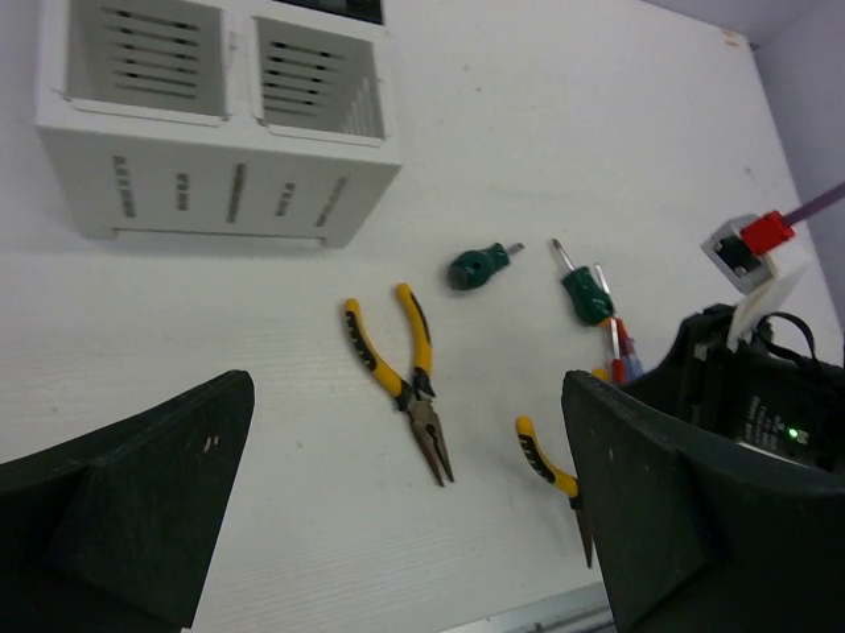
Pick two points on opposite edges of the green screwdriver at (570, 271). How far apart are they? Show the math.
Real size ~ 9.3 cm
Opposite edges: (552, 244), (603, 321)
Size in pixels = sqrt((603 - 552)**2 + (321 - 244)**2) = 92 px
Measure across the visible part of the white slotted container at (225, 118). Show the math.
Real size ~ 17.9 cm
Opposite edges: (37, 113), (394, 126)
Size in pixels = sqrt((394 - 37)**2 + (126 - 113)**2) = 357 px
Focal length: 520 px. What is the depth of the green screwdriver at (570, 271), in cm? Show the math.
Distance = focal length * real size / size in pixels = 520 * 9.3 / 92 = 52.6 cm
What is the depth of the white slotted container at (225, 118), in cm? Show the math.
Distance = focal length * real size / size in pixels = 520 * 17.9 / 357 = 26.1 cm
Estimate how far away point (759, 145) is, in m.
0.723
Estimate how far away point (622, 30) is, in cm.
65.6
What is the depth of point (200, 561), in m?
0.116
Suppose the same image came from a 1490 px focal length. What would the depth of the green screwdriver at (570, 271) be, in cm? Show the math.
Distance = focal length * real size / size in pixels = 1490 * 9.3 / 92 = 150.6 cm
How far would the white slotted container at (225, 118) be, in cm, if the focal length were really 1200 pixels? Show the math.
Distance = focal length * real size / size in pixels = 1200 * 17.9 / 357 = 60.2 cm
